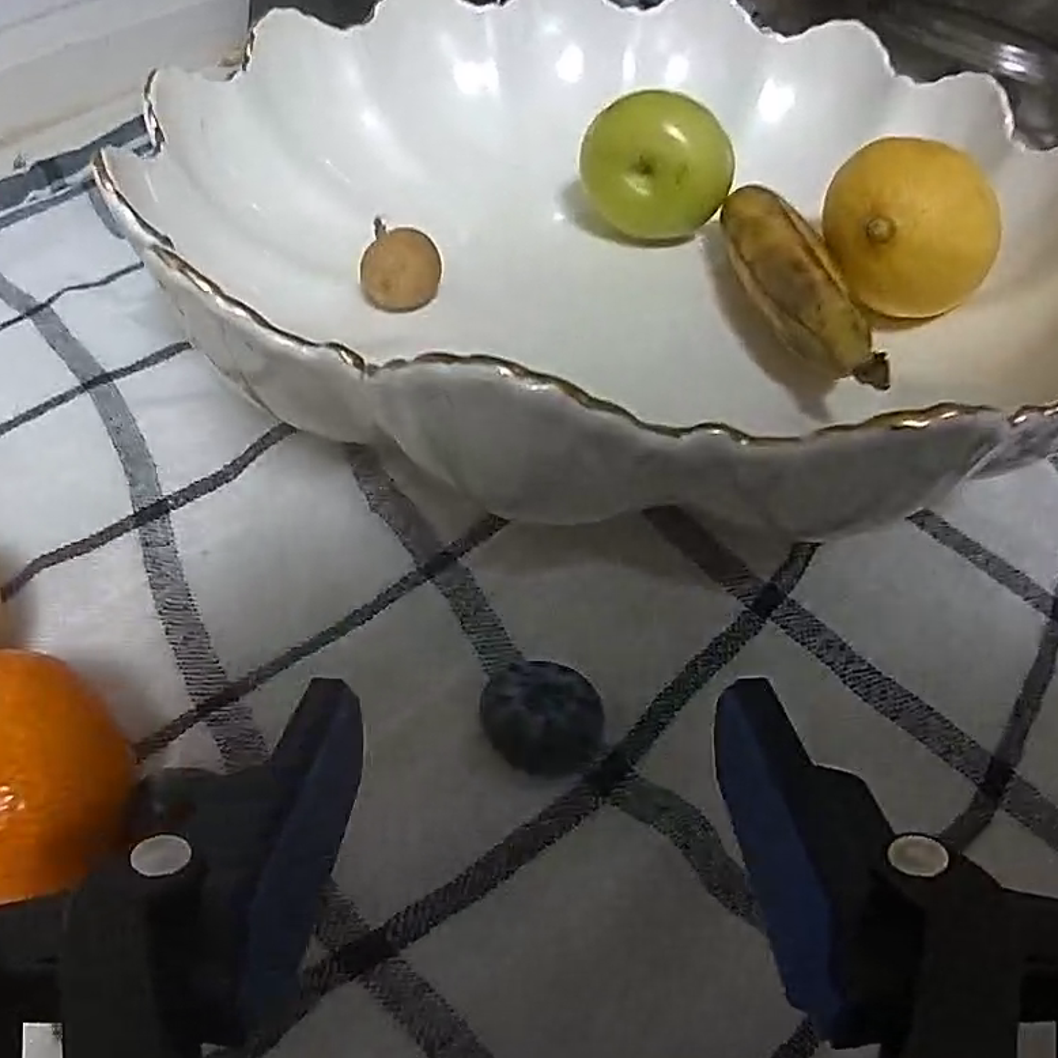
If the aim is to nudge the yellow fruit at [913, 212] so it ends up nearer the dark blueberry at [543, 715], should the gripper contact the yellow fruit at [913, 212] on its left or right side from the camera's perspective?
right

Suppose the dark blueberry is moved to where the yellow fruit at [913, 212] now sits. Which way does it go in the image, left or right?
right

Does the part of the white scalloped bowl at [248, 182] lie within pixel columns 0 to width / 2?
yes

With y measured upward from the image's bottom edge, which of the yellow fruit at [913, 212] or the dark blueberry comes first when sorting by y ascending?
the dark blueberry

